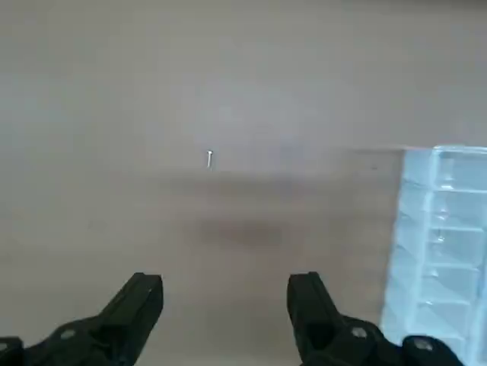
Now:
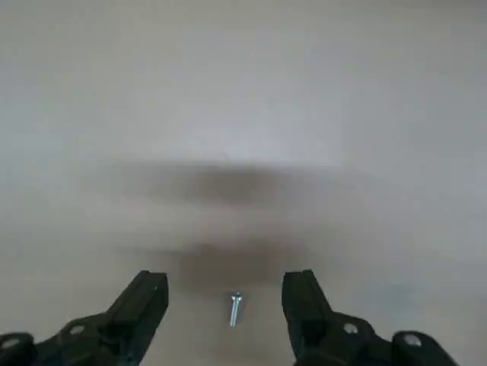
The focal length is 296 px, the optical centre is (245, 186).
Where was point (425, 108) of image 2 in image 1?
[300, 53]
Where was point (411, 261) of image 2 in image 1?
[297, 132]
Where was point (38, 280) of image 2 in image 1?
[112, 148]
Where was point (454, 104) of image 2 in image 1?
[314, 50]
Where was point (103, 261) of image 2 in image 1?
[143, 137]
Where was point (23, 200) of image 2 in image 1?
[103, 107]
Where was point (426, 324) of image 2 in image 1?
[307, 164]
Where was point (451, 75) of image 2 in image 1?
[312, 35]
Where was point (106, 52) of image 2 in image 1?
[141, 31]
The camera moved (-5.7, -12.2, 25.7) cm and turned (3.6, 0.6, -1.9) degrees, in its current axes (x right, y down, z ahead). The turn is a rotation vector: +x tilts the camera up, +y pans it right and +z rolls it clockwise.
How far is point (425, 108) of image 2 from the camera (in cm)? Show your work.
In image 1: (300, 53)
Lens distortion: small
Corrected for the turn = (300, 53) rotated by (-3.6, -0.6, 1.9) degrees = (299, 77)
Disparity in x = 299 − 425 = -126 px
Pixels from centre = 299 − 245 = 54 px
Depth = (focal length × move right − pixels from centre × move ahead) / disparity = (296 × (-5.7) − 54 × 25.7) / (-126) = (-1687.2 − 1387.8) / (-126) = -3075 / (-126) = 24.4 cm
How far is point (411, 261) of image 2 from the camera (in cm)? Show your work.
In image 1: (297, 132)
Lens distortion: small
Corrected for the turn = (297, 132) rotated by (-3.6, -0.6, 1.9) degrees = (295, 153)
Disparity in x = 295 − 411 = -116 px
Pixels from centre = 295 − 245 = 50 px
Depth = (focal length × move right − pixels from centre × move ahead) / disparity = (296 × (-5.7) − 50 × 25.7) / (-116) = (-1687.2 − 1285) / (-116) = -2972.2 / (-116) = 25.6 cm
